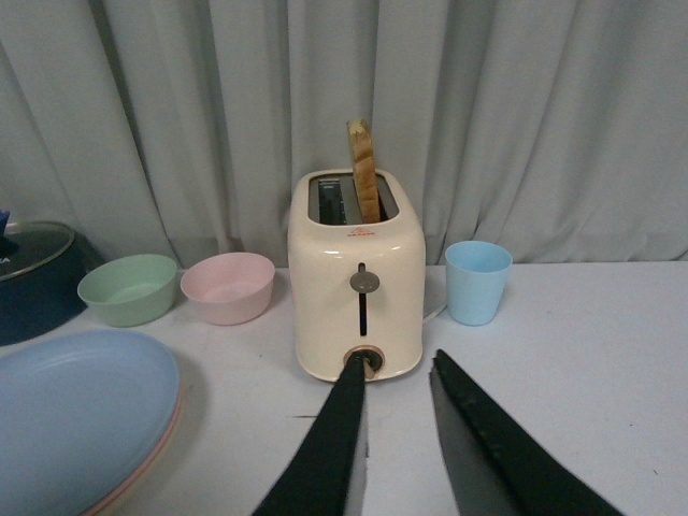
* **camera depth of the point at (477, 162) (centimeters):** 52.6
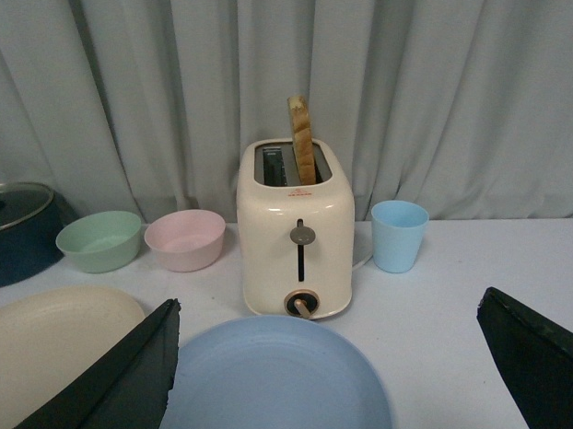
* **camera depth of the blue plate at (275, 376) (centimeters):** 36.5
